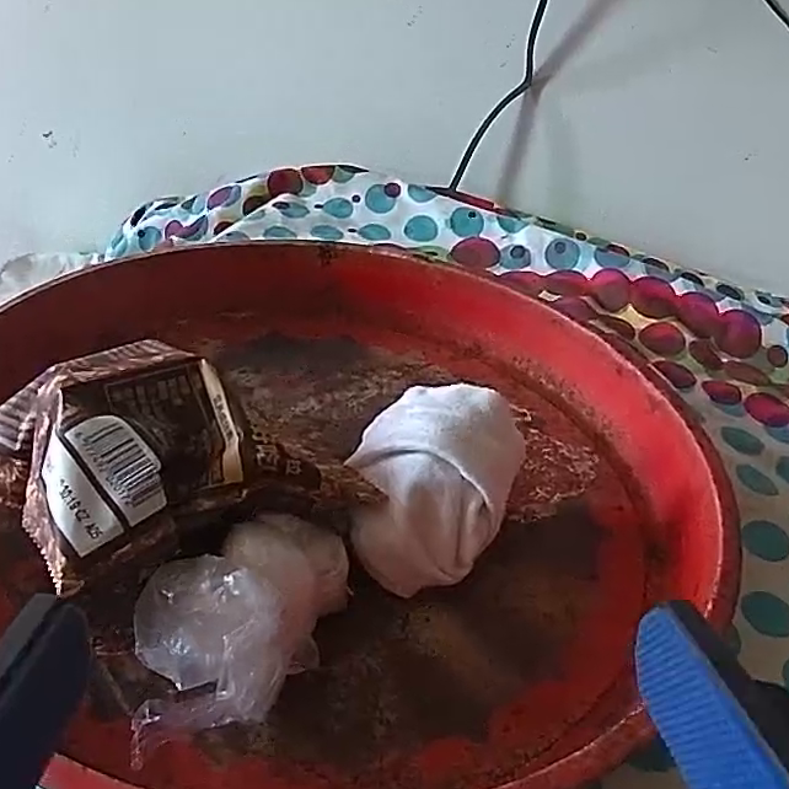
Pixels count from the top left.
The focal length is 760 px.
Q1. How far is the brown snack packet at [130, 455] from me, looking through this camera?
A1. Maybe 20.8 cm.

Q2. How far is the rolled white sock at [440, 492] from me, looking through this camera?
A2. Maybe 24.4 cm.

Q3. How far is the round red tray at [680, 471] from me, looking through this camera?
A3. Maybe 29.0 cm.

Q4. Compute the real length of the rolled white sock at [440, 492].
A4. I'd guess 8.0 cm.

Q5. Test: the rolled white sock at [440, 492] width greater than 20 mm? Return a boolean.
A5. true

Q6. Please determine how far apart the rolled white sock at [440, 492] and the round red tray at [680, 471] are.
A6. It's about 11.5 cm.

